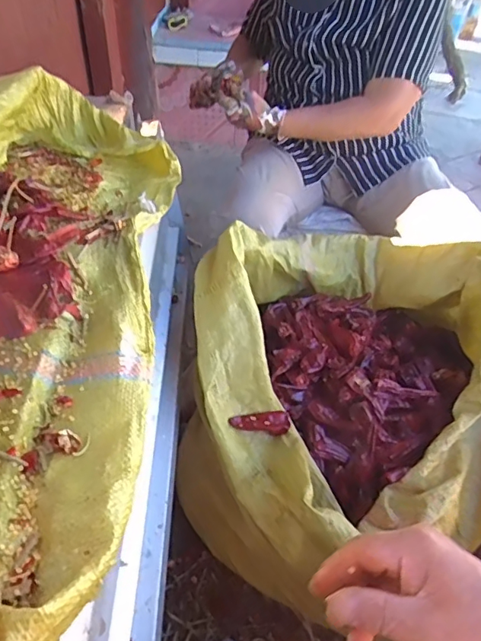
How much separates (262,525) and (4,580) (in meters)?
0.437

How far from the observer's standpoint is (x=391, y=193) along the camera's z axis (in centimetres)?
103.5

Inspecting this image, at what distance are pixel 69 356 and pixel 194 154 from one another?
66.99 inches

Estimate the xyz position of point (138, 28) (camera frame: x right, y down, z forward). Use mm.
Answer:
(-336, -967, 1692)

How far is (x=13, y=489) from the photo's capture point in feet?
1.228

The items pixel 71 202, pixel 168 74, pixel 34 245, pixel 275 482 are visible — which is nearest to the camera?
pixel 34 245

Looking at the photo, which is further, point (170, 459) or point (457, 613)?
point (170, 459)

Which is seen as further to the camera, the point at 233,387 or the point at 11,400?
the point at 233,387

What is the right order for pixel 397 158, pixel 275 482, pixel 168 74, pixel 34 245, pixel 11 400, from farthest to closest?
pixel 168 74 → pixel 397 158 → pixel 275 482 → pixel 34 245 → pixel 11 400

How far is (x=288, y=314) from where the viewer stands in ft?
3.123

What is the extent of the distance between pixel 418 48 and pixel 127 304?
771 millimetres

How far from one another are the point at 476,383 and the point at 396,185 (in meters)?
0.467

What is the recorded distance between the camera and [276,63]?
1047 mm

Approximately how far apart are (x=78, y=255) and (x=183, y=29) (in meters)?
1.590

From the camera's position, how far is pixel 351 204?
1125mm

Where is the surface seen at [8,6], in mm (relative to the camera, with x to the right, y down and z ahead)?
(-635, -860, 1400)

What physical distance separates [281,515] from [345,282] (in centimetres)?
47.5

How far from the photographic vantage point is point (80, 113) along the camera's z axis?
2.443 ft

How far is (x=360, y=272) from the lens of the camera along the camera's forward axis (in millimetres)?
989

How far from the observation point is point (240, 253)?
0.816 metres

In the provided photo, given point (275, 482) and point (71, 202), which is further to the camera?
point (275, 482)

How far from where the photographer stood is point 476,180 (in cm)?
184.1

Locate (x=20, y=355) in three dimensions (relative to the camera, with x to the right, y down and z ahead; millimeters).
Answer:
(-197, 31, 456)
